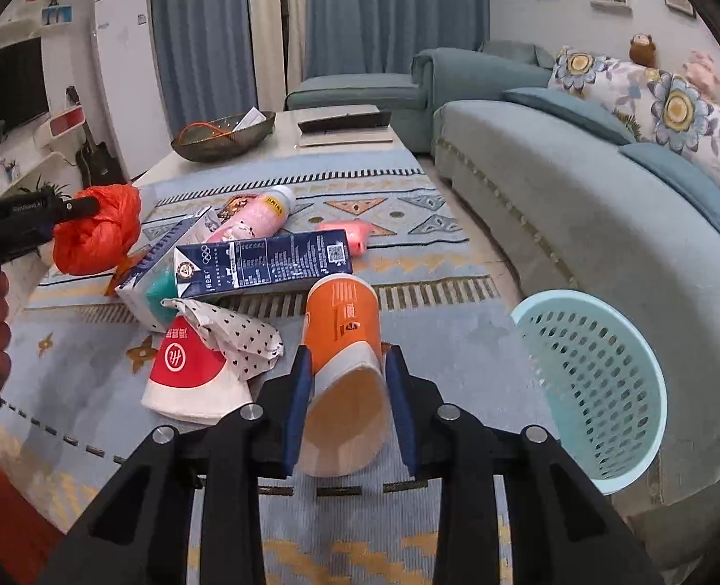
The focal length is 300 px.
<question>For this image, is the camera closer to the blue sofa at column 569, row 204 or not, when compared with the milk carton at column 261, row 267? True or false?</question>
<answer>False</answer>
<question>i need the depth for the point at column 398, row 54
I need it in centimetres. Reply in plain English.</question>
<answer>Maybe 180.2cm.</answer>
<question>How far away from the viewer does the orange paper cup at column 345, row 358 sit, in centimetres? Reply in plain English.</question>
<answer>11.8cm.</answer>
<question>How far does the point at column 533, row 307 lie from the point of view of this shot, in centimetres? Reply in plain English.</question>
<answer>32.8cm from the camera.</answer>
